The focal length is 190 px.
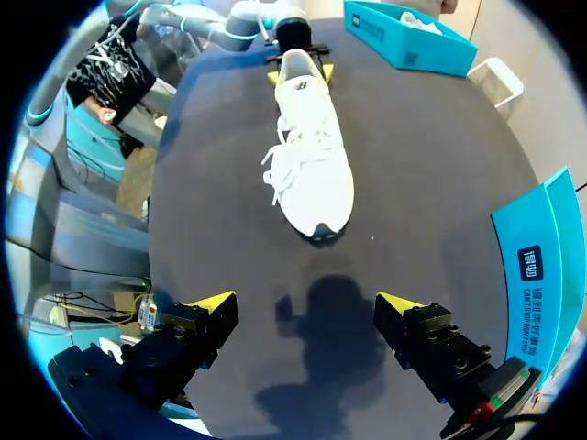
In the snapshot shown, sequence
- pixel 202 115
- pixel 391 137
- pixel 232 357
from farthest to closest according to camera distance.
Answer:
1. pixel 202 115
2. pixel 391 137
3. pixel 232 357

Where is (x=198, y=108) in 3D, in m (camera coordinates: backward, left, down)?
(-0.370, 0.277, -0.300)

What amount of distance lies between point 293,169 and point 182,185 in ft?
0.806

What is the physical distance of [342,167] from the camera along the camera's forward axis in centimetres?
22.0

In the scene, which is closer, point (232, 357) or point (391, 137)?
point (232, 357)

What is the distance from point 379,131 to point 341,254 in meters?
0.219

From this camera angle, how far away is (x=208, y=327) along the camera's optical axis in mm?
69

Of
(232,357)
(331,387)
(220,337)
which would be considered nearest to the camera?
(220,337)

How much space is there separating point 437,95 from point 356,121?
0.842 ft

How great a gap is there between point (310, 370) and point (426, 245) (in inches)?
9.54

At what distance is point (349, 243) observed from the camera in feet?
0.828

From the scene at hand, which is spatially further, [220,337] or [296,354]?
[296,354]

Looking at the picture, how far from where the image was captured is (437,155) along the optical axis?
0.266m

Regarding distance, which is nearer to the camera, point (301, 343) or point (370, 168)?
point (301, 343)

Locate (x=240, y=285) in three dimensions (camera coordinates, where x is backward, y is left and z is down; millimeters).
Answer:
(-256, 94, 86)

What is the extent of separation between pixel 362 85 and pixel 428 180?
0.813 feet

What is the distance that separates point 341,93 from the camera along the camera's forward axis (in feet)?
1.054

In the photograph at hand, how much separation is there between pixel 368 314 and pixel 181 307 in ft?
0.735

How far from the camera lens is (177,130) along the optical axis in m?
0.362

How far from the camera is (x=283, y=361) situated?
0.731ft

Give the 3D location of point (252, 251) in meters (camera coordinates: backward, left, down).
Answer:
(-0.265, 0.077, 0.037)

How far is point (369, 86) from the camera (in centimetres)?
32.0

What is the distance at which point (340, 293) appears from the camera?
0.782ft
